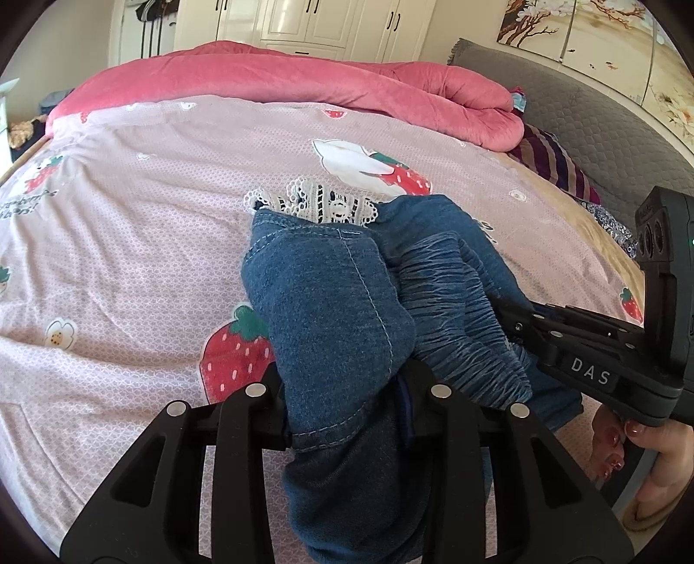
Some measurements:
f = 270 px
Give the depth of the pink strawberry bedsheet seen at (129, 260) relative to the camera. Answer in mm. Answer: 152
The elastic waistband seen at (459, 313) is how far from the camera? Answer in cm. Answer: 11.4
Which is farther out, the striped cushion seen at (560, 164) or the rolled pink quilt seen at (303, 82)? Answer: striped cushion
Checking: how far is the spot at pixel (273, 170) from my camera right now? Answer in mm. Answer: 262
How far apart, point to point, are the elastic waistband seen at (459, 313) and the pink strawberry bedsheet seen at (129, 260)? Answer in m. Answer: 0.220
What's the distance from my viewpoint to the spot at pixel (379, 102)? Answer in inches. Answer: 20.3
